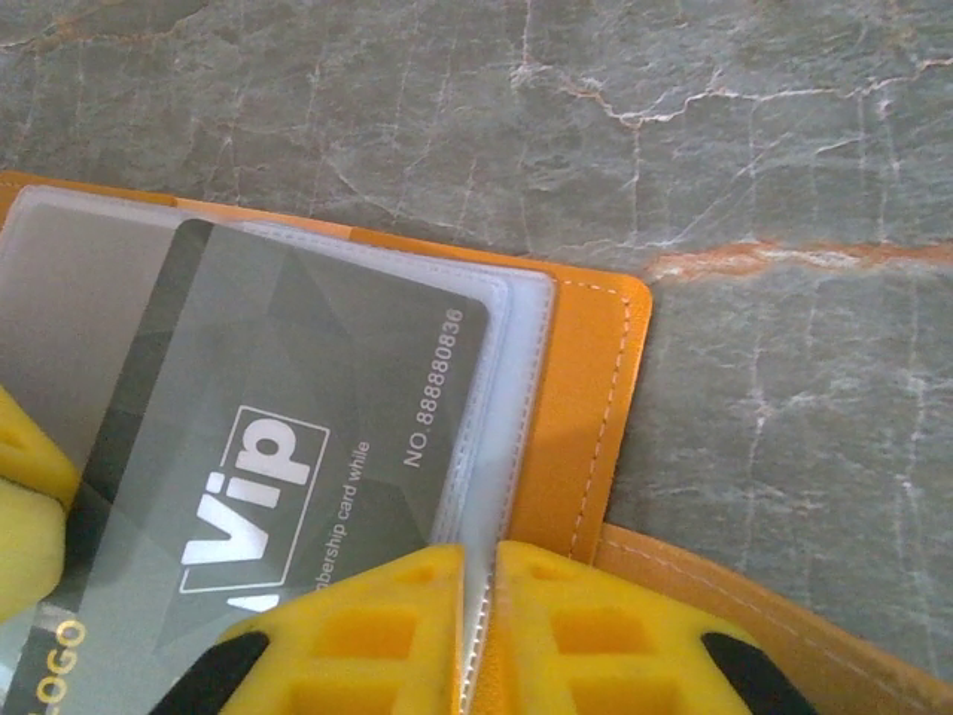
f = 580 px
**Question:** I'm the arm. In my wrist camera, how far is the orange card holder @ [588, 391] above or below where I'm pointing in mm? Roughly is fine. Answer in a sentence.
**Answer:** You need 26 mm up.

**Question:** find the forward offset of the orange card holder @ [588, 391] from the fingertips along the gripper's pointing direction
(Unit: mm) Roughly is fine. Answer in a sentence.
**Answer:** The orange card holder @ [588, 391] is 14 mm ahead.

**Question:** The gripper must shift which way to line up with the orange card holder @ [588, 391], left or right? Tell me briefly.
**Answer:** Going by the photo, right.

